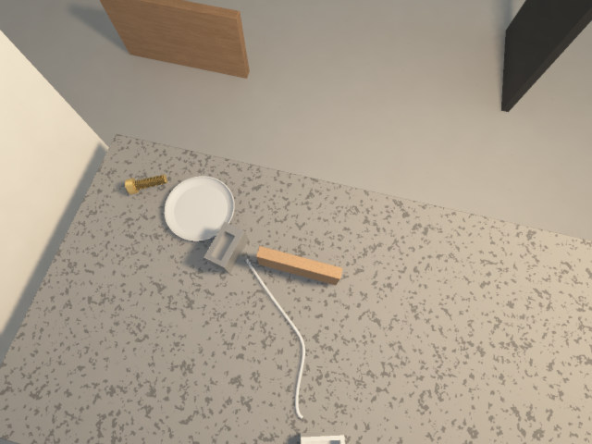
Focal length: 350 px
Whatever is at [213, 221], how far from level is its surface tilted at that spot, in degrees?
0 degrees.
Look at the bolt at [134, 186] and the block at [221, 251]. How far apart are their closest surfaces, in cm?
16.1 centimeters.
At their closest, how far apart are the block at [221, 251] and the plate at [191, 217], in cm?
0.6 centimeters.
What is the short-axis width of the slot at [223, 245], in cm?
2.1 centimeters.
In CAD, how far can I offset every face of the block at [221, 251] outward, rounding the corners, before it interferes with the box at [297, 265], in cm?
3.8 centimeters.
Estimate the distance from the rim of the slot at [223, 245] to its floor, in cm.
1.7 centimeters.
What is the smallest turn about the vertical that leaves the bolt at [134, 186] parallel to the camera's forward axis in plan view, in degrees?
74 degrees.
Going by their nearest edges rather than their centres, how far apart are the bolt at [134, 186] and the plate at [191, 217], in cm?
2.0 centimeters.
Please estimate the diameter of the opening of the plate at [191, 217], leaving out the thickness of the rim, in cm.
13.2 centimeters.
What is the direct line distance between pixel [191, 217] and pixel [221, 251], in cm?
11.0 centimeters.
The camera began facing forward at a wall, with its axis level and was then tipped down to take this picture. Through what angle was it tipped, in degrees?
70 degrees.
